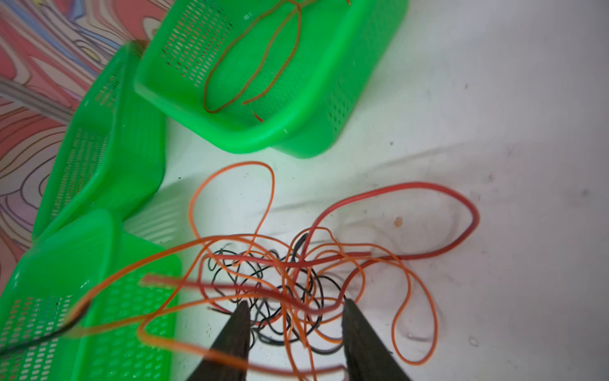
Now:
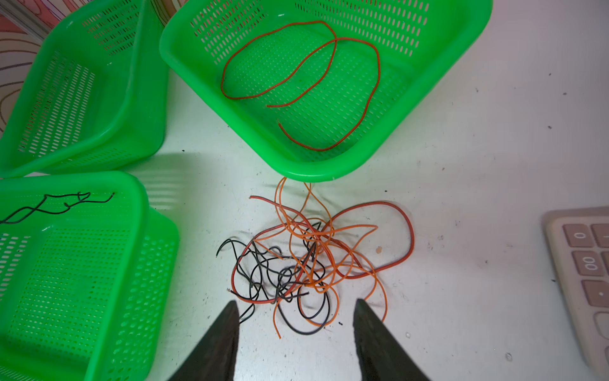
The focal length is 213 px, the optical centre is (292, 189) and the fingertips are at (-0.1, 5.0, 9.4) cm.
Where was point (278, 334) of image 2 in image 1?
[292, 359]
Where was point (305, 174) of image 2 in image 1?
[256, 141]
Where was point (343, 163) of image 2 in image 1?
[293, 109]
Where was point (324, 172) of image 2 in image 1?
[273, 128]
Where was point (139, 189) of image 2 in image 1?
[112, 220]
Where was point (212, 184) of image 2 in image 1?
[205, 202]
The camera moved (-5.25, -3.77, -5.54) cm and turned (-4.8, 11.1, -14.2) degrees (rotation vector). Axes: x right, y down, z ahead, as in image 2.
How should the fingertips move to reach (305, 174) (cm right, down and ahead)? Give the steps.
Same point in image 1: (256, 141)
Lens distortion: small
With the camera's turn undone = (256, 141) rotated by (4.8, -11.1, 14.2) degrees = (227, 106)
Disparity in x = 227 - 305 = -78 px
Pixels from centre = 227 - 292 = -65 px
Depth = (focal length * move right - pixels from centre * move ahead) / disparity = (213 * (-5.25) - (-65) * (-5.54)) / (-78) = (-1118.25 - 360.1) / (-78) = -1478.35 / (-78) = 19.0 cm
Right of the camera = (x - centre x) * depth / focal length = (305 - 292) * 19.0 / 213 = 1.2 cm
Down from the camera = (y - centre y) * depth / focal length = (174 - 189) * 19.0 / 213 = -1.3 cm
Offset = (right, down, depth) - fingertips = (1.2, -1.3, 19.0) - (-0.1, 5.0, 9.4) = (1.3, -6.3, 9.6) cm
Would closing now pinch that exact spot? no
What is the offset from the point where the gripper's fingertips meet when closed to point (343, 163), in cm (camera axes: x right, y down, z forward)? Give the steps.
Same point in image 1: (293, 109)
Lens distortion: small
With the camera's turn undone = (293, 109) rotated by (4.8, -11.1, 14.2) degrees = (274, 85)
Disparity in y = 85 - 163 = -78 px
Pixels from centre = 85 - 189 = -104 px
Depth = (focal length * move down - pixels from centre * move ahead) / disparity = (213 * (-3.77) - (-104) * (-5.54)) / (-78) = (-803.01 - 576.16) / (-78) = -1379.17 / (-78) = 17.7 cm
Right of the camera: about 4.3 cm
Down from the camera: about -2.0 cm
Offset = (right, down, depth) - fingertips = (4.3, -2.0, 17.7) - (-0.1, 5.0, 9.4) = (4.4, -7.0, 8.3) cm
Would closing now pinch that exact spot? no
